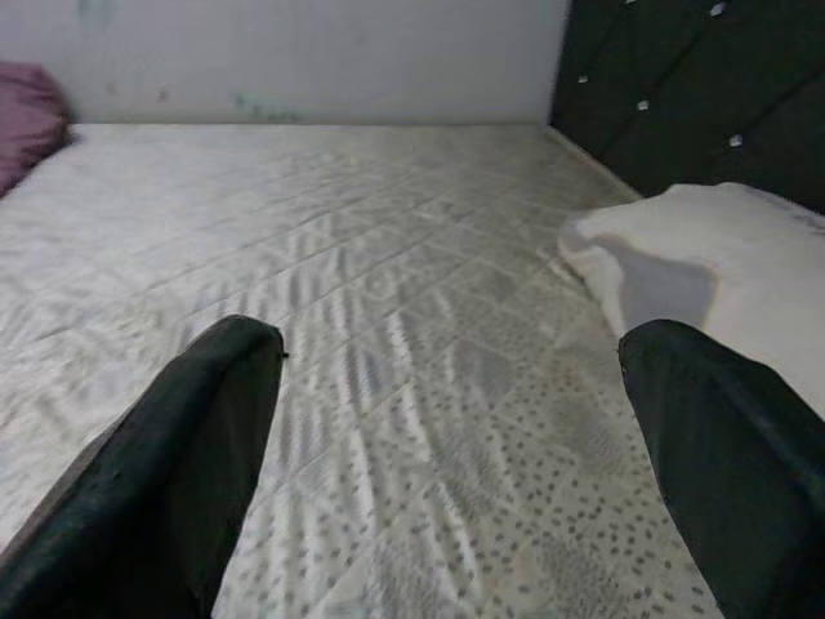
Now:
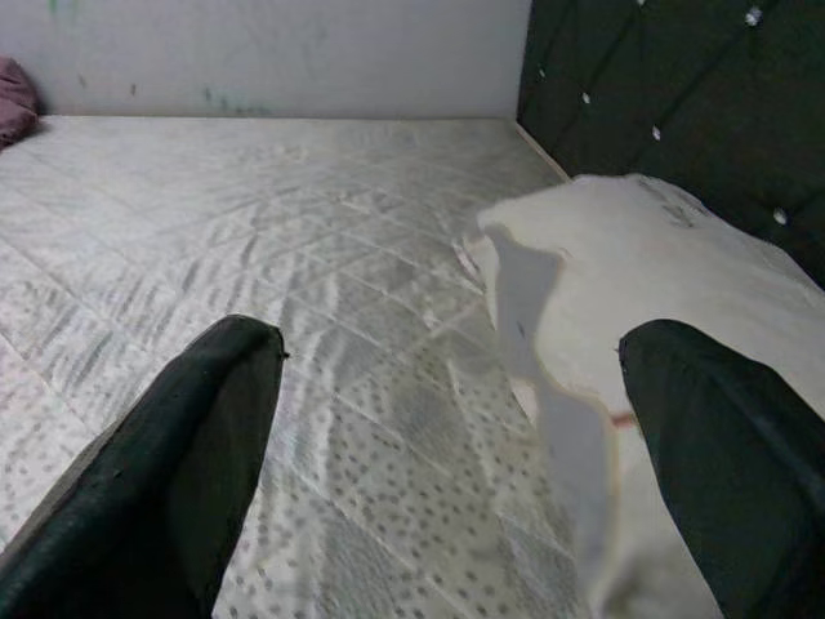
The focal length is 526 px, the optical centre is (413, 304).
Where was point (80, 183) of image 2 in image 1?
[137, 196]
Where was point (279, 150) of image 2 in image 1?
[327, 157]
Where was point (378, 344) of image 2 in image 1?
[510, 358]
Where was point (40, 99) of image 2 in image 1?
[67, 107]
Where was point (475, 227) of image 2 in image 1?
[576, 237]
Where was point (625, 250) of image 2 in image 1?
[779, 261]
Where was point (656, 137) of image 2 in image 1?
[734, 145]
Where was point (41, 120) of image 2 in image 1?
[71, 129]
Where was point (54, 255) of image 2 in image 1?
[143, 274]
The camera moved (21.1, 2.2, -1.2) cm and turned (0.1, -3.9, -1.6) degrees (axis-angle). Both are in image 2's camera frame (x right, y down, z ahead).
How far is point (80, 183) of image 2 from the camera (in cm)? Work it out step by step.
Same point in image 1: (137, 196)
Lens distortion: small
With the camera's turn undone = (137, 196) rotated by (-0.1, 3.9, 1.6) degrees = (184, 193)
Disparity in x = 184 - 80 = 104 px
Pixels from centre = 184 - 413 = -229 px
Depth = (focal length * move right - pixels from centre * move ahead) / disparity = (526 * 21.1 - (-229) * (-1.2)) / 104 = (11098.6 - 274.8) / 104 = 10823.8 / 104 = 104.1 cm
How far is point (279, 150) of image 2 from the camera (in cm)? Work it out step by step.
Same point in image 1: (327, 157)
Lens distortion: small
With the camera's turn undone = (327, 157) rotated by (-0.1, 3.9, 1.6) degrees = (368, 157)
Disparity in x = 368 - 279 = 89 px
Pixels from centre = 368 - 413 = -45 px
Depth = (focal length * move right - pixels from centre * move ahead) / disparity = (526 * 21.1 - (-45) * (-1.2)) / 89 = (11098.6 - 54) / 89 = 11044.6 / 89 = 124.1 cm
